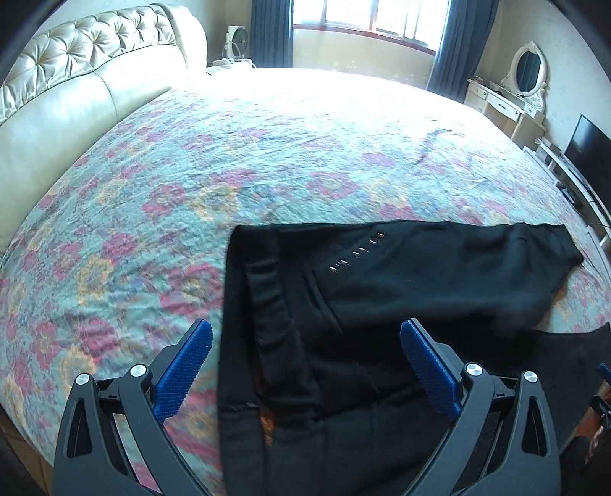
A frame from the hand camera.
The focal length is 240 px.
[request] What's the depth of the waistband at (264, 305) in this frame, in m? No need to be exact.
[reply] 0.20
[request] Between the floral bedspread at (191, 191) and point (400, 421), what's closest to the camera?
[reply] point (400, 421)
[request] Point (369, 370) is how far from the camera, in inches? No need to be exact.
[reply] 7
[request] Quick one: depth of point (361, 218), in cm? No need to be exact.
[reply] 30
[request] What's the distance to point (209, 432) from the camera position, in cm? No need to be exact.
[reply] 14
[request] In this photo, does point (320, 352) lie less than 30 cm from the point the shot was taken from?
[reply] yes
